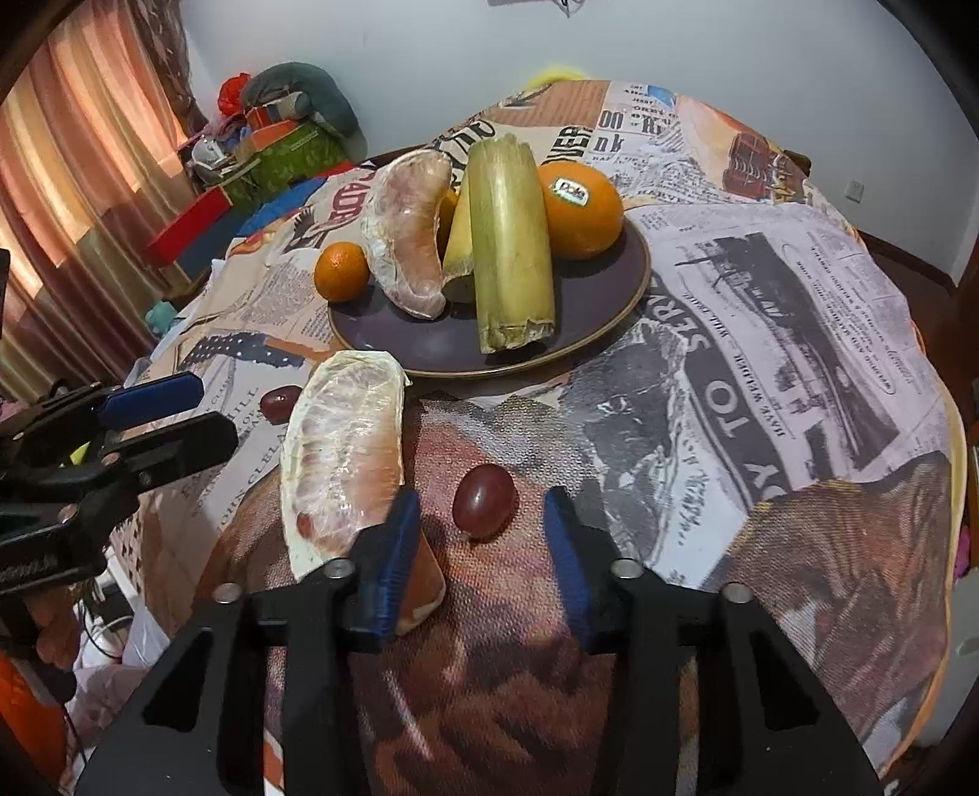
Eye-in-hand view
[request] Express the location of the grape relative to the camera as a 3D vector in centimetres, with the axes being x right, y down, z forward.
[reply] (0.2, 2.9, 12.3)
[request] in camera coordinates (x right, y down, z forward), what is the position of the pomelo wedge? use centimetres.
[reply] (-5.0, 1.7, 13.2)
